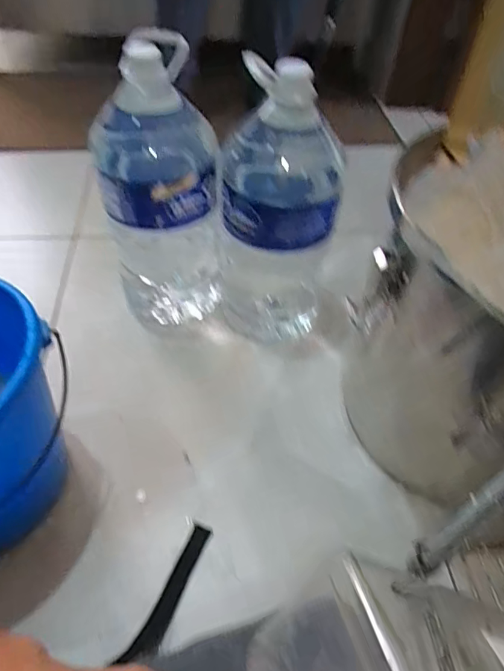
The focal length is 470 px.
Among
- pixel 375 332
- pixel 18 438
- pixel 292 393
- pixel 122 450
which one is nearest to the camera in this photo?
pixel 18 438

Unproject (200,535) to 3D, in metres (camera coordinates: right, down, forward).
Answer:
(-0.064, 0.249, 0.585)

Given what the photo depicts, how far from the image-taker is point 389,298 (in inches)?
20.23

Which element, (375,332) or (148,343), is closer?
(375,332)

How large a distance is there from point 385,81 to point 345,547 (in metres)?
1.306

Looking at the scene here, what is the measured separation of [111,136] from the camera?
719 mm

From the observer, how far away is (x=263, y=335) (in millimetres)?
778

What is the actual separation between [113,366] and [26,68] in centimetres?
142.1

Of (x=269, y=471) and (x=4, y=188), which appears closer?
(x=269, y=471)

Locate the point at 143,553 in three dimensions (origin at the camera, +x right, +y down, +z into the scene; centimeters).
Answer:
(-13.2, 26.4, 56.9)

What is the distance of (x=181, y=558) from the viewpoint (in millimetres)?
571

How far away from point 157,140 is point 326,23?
74.6 centimetres

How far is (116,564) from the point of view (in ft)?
1.834

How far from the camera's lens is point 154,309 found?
800 mm

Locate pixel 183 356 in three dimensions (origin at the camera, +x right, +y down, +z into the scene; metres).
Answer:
(-0.110, 0.034, 0.755)

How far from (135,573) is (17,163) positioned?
1.070 m

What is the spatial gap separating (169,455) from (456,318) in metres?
0.403

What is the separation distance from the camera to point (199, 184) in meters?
0.637

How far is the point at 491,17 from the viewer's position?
1.452ft

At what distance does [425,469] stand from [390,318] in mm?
224

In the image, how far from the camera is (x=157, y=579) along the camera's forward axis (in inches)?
21.88

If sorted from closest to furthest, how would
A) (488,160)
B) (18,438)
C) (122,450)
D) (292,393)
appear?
(488,160) < (18,438) < (122,450) < (292,393)
